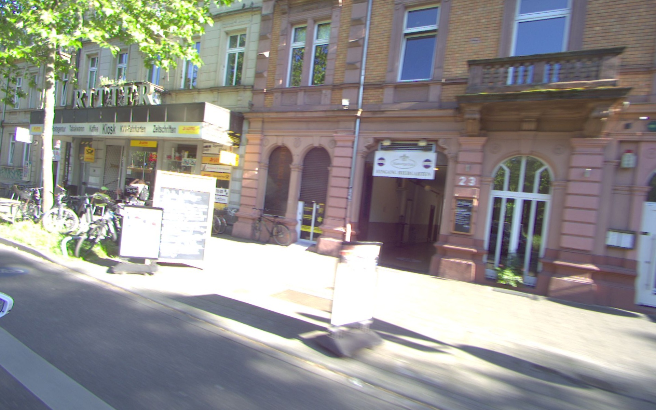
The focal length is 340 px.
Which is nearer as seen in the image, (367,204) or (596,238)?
(596,238)

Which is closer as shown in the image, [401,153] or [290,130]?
[401,153]

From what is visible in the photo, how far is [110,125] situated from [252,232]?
719 cm

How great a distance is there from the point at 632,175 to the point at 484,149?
3.12 metres

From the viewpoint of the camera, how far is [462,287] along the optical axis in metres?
7.83

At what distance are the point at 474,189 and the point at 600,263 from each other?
3.14 m

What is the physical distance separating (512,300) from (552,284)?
5.28 ft

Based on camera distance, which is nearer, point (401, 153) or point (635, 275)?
point (635, 275)

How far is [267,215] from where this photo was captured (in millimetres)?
12180

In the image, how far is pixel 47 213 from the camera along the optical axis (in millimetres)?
8529

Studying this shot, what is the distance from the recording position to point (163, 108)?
38.4ft

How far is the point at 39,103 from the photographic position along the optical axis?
19.6 metres

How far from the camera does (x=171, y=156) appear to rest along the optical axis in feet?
49.2

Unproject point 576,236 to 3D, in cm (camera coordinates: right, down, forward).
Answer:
(572, 49, 780)

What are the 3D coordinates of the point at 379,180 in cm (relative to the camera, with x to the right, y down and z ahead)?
(197, -128, 1345)

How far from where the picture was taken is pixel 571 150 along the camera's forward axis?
7990 millimetres

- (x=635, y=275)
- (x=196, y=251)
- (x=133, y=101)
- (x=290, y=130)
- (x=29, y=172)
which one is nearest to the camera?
(x=196, y=251)

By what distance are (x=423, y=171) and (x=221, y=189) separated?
25.0 feet

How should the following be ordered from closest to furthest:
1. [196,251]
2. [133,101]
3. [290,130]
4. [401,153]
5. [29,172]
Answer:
1. [196,251]
2. [401,153]
3. [290,130]
4. [133,101]
5. [29,172]

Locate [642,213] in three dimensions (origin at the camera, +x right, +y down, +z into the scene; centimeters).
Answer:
(690, -1, 742)

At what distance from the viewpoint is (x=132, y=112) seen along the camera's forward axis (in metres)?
12.6

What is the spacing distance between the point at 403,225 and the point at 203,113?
33.2 ft

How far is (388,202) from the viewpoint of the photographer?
582 inches
